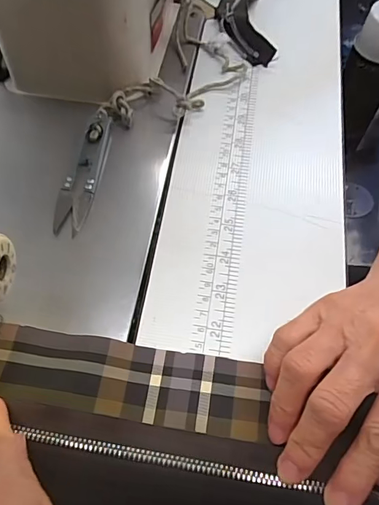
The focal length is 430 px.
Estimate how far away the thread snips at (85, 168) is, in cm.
29.5
